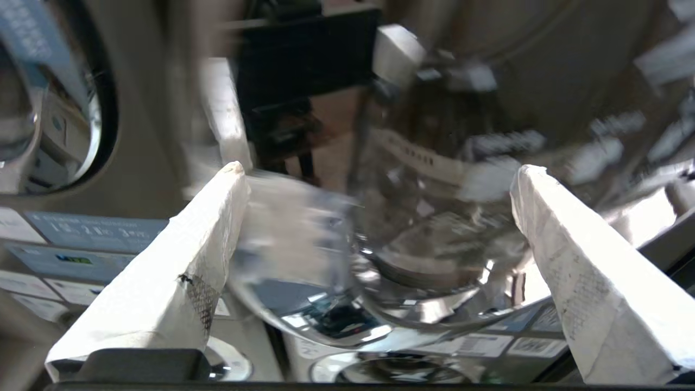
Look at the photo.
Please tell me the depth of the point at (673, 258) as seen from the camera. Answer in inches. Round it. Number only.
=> 20
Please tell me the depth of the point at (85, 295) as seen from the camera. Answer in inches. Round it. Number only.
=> 29
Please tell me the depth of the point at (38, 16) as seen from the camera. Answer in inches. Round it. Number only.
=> 14
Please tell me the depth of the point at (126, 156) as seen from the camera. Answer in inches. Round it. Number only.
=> 20
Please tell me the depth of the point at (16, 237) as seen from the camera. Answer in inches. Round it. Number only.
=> 26
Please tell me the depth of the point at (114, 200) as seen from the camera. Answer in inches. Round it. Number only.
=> 22
